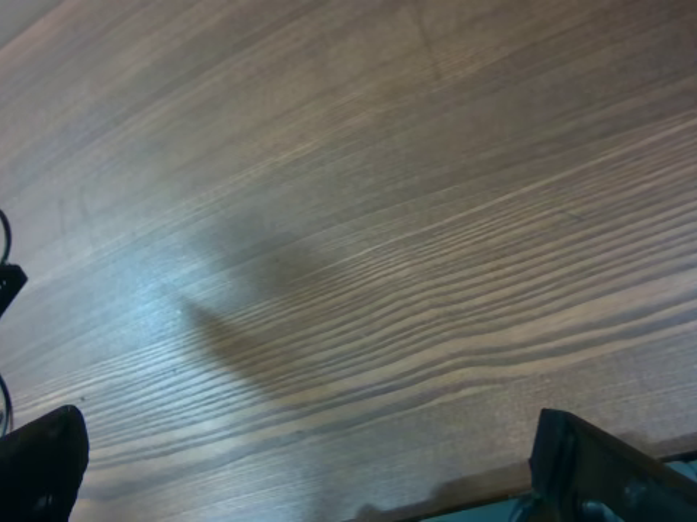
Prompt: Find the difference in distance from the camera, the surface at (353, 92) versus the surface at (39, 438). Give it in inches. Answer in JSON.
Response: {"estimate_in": 15.6}

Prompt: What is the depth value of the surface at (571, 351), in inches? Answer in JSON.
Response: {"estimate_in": 15.1}

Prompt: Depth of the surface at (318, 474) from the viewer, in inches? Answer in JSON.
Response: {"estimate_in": 16.9}

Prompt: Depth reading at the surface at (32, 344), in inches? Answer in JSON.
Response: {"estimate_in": 21.9}

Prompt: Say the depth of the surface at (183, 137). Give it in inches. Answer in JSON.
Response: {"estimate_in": 20.8}

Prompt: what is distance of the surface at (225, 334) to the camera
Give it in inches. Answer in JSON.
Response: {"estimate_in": 18.7}

